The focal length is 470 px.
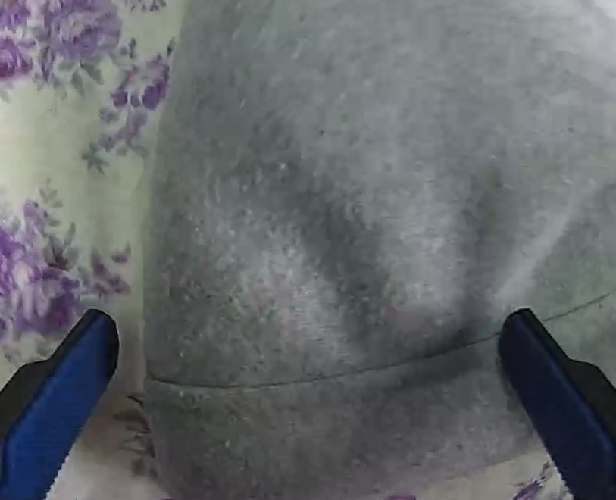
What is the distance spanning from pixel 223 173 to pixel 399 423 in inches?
2.94

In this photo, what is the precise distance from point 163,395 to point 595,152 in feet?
0.432

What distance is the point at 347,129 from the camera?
0.104 m

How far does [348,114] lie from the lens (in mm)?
104

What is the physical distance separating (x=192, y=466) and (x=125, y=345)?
4.3 cm

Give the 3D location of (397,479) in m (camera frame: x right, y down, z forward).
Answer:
(0.023, 0.061, 0.111)

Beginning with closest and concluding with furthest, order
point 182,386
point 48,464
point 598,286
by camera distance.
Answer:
point 48,464
point 182,386
point 598,286

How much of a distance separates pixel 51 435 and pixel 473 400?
3.96 inches

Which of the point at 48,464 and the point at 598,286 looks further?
the point at 598,286

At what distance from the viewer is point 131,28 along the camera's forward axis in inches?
5.59

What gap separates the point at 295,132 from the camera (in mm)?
103

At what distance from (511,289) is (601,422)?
5.1cm

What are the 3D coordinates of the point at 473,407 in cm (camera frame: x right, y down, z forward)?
(4.3, 4.3, 11.4)

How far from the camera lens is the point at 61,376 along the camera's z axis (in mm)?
84

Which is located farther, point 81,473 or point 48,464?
point 81,473

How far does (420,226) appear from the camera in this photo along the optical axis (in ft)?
0.350

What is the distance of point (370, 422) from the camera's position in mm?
109

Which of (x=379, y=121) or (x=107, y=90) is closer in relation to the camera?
(x=379, y=121)

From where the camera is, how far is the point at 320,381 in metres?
0.105

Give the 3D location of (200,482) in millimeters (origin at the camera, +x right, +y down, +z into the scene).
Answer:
(-26, 58, 103)

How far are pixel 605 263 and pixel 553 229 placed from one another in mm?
27

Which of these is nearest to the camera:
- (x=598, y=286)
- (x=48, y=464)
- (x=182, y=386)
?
(x=48, y=464)

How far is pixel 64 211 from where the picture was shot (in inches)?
5.05
